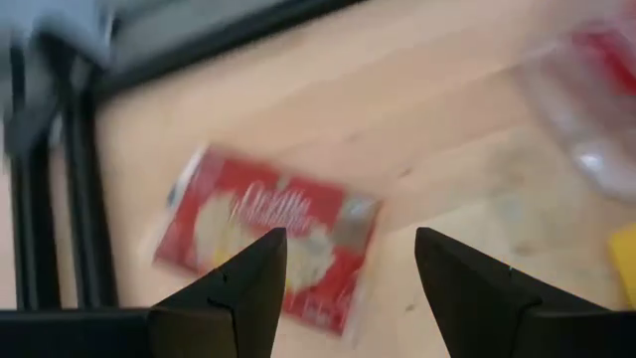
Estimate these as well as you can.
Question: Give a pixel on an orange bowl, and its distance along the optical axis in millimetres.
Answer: Can't see any orange bowl.

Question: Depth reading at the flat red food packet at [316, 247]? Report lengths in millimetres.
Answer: 238

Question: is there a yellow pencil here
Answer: No.

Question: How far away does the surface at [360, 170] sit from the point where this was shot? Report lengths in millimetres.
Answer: 257

